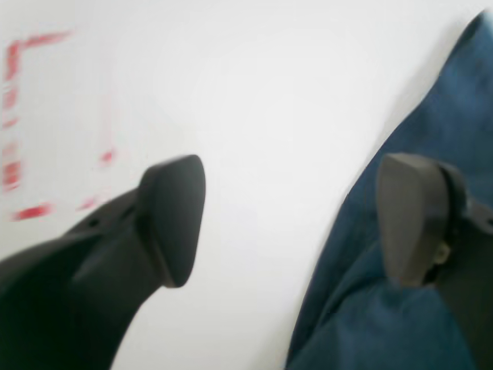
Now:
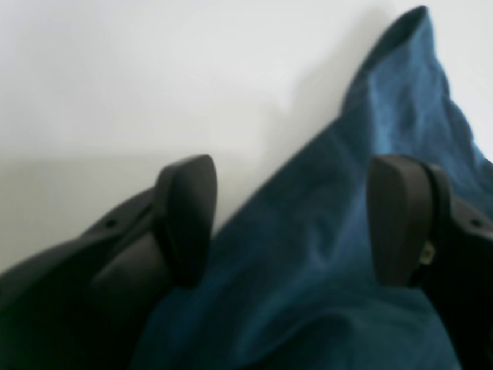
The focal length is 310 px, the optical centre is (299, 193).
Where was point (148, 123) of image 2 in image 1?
[362, 90]
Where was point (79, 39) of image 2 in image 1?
[337, 64]
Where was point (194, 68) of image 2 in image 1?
[376, 67]
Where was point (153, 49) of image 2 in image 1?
[361, 63]
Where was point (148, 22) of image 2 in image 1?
[358, 53]
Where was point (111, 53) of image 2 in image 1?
[348, 67]
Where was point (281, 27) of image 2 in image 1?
[411, 41]
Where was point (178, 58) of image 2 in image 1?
[370, 64]
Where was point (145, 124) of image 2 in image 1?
[361, 90]
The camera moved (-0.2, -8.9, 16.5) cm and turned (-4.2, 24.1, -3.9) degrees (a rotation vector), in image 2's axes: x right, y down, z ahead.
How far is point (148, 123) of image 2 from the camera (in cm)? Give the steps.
In image 1: (362, 90)
Lens distortion: small
Corrected for the turn = (362, 90) rotated by (4.2, -24.1, 3.9) degrees = (238, 64)
Parallax in x = 238 − 148 = 90 px
Pixels from centre = 238 − 299 = -61 px
Depth = (focal length × move right − pixels from centre × move ahead) / parallax = (310 × (-0.2) − (-61) × 16.5) / 90 = (-62 − (-1006.5)) / 90 = 944.5 / 90 = 10.5 cm
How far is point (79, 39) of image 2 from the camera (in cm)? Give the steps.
In image 1: (337, 64)
Lens distortion: small
Corrected for the turn = (337, 64) rotated by (4.2, -24.1, 3.9) degrees = (213, 30)
Parallax in x = 213 − 79 = 134 px
Pixels from centre = 213 − 299 = -86 px
Depth = (focal length × move right − pixels from centre × move ahead) / parallax = (310 × (-0.2) − (-86) × 16.5) / 134 = (-62 − (-1419)) / 134 = 1357 / 134 = 10.1 cm
